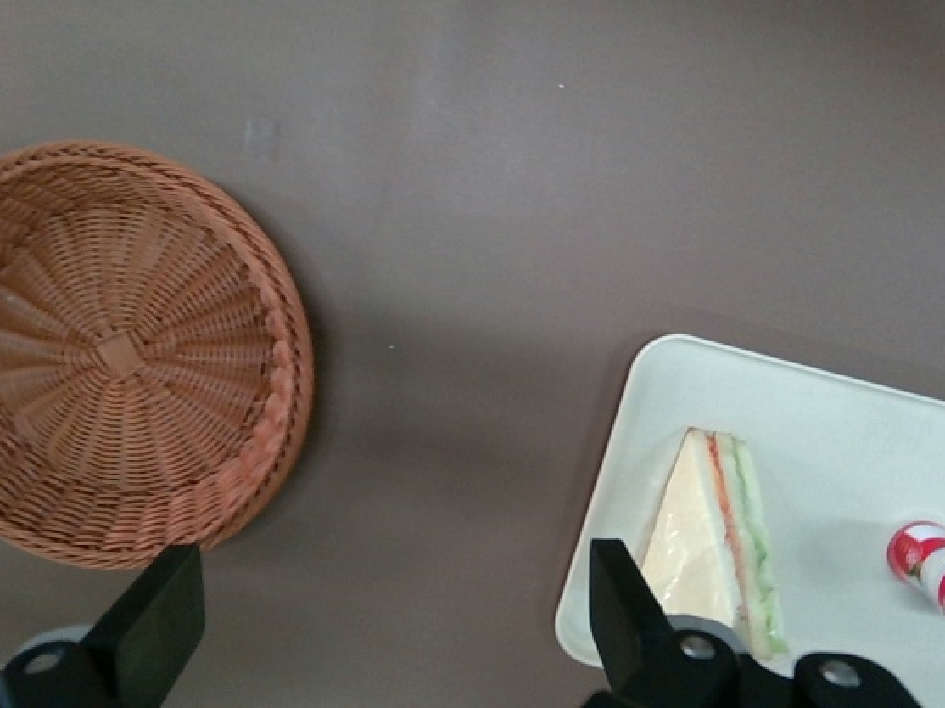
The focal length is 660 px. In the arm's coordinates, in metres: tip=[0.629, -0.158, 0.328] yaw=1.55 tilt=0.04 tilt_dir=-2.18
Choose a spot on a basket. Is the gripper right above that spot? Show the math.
Basket: pixel (102, 343)
Where the gripper would land: (437, 318)
Gap right in the image ≈ -0.244 m
Gap up in the image ≈ -0.015 m
Image right, in the arm's axes = (cos(yaw), sin(yaw)) = (cos(1.55), sin(1.55)) = (0.021, 1.000)
Image up, in the arm's axes = (-sin(yaw), cos(yaw)) = (-1.000, 0.021)
Move = gap right × image right + gap up × image up = -0.244 × (0.021, 1.000) + (-0.015) × (-1.000, 0.021) = (0.010, -0.244) m
New position = tip + move = (0.629, -0.158) + (0.010, -0.244) = (0.639, -0.402) m
Length of the move = √(0.010² + (-0.244)²) = 0.244 m
Lined up (within 0.02 m)? 0.244 ≥ 0.02, so no
